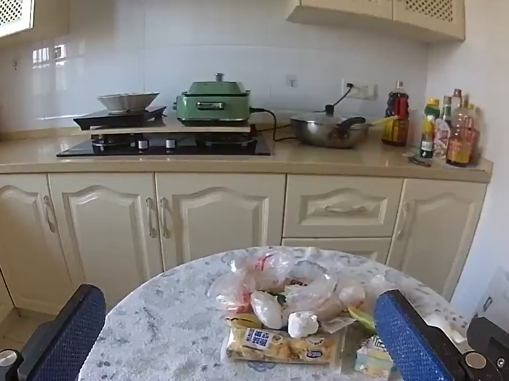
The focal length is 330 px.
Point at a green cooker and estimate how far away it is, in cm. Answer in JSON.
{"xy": [218, 101], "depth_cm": 97.7}
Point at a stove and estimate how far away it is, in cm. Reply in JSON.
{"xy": [146, 142], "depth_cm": 105.4}
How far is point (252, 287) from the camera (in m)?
0.465
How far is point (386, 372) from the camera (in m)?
0.347
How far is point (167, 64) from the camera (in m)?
1.357
